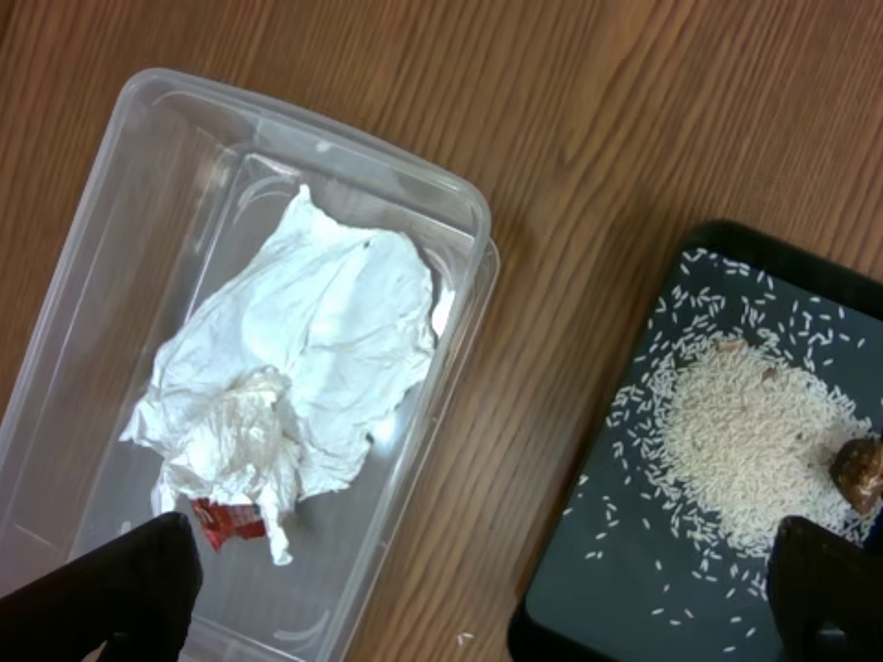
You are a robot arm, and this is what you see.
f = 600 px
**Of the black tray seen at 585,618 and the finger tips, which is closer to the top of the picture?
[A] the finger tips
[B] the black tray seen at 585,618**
A

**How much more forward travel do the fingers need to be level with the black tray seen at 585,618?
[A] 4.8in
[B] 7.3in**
B

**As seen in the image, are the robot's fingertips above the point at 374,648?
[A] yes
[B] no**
A

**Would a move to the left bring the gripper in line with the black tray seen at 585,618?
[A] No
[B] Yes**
A

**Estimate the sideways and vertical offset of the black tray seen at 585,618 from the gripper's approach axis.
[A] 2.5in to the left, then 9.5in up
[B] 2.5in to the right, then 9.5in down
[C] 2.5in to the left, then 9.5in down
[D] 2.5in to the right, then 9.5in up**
B

